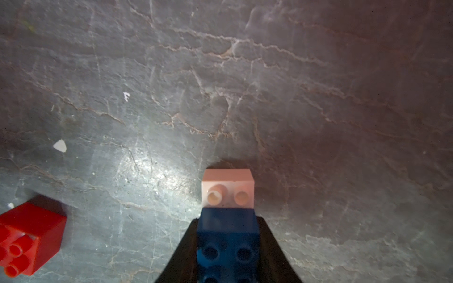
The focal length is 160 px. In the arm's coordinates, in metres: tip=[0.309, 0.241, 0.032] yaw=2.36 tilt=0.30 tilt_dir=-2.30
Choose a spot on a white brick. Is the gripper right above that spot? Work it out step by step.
White brick: pixel (227, 186)
Going straight down, the gripper lands at: (224, 229)
Error right in the picture ≈ 0.002 m
Error up in the picture ≈ 0.024 m
Picture right, in the arm's axes = (cos(yaw), sin(yaw)) = (cos(2.36), sin(2.36)) = (-0.710, 0.704)
Picture up, in the arm's axes = (-sin(yaw), cos(yaw)) = (-0.704, -0.710)
Move = error right * picture right + error up * picture up = 0.002 * (-0.710, 0.704) + 0.024 * (-0.704, -0.710) = (-0.018, -0.016) m
Goal = tip + move = (0.309, 0.241) + (-0.018, -0.016) = (0.291, 0.225) m
Distance to move = sqrt((-0.018)^2 + (-0.016)^2) = 0.024 m
Lined up (within 0.02 m)? 0.024 >= 0.02, so no
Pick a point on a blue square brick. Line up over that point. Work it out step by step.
Blue square brick: pixel (227, 239)
Going straight down, the gripper lands at: (224, 229)
Error right in the picture ≈ 0.001 m
Error up in the picture ≈ 0.006 m (as if seen from straight overhead; perspective puts the point's pixel below the landing spot)
Picture right, in the arm's axes = (cos(yaw), sin(yaw)) = (cos(2.36), sin(2.36)) = (-0.710, 0.704)
Picture up, in the arm's axes = (-sin(yaw), cos(yaw)) = (-0.704, -0.710)
Move = error right * picture right + error up * picture up = 0.001 * (-0.710, 0.704) + 0.006 * (-0.704, -0.710) = (-0.005, -0.004) m
Goal = tip + move = (0.309, 0.241) + (-0.005, -0.004) = (0.304, 0.237) m
Distance to move = sqrt((-0.005)^2 + (-0.004)^2) = 0.006 m
Lined up before moving (within 0.02 m)? 0.006 < 0.02, so yes
